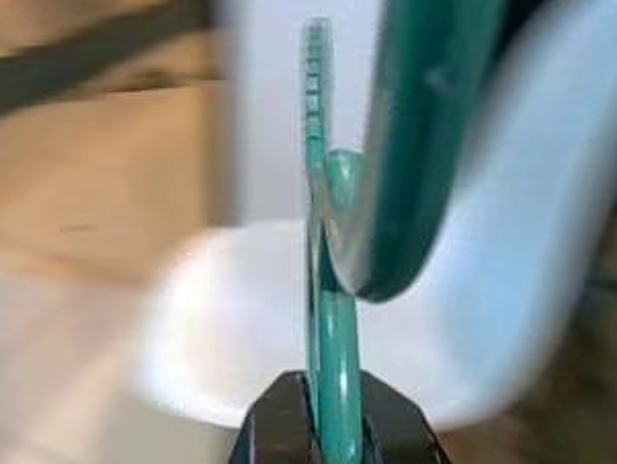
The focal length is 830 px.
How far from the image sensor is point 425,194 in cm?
6.4

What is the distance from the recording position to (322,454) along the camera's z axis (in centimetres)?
8.5

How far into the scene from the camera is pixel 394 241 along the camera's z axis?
0.067m

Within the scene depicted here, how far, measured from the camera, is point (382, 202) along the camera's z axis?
0.065 meters

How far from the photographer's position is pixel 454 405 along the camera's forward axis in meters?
0.811

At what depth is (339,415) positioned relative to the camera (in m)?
0.087

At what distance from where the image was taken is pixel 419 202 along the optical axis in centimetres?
6.5

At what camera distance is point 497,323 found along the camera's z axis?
2.695 ft

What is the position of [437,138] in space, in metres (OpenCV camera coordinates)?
(0.009, -0.007, 0.061)

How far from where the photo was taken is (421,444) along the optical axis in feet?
0.280
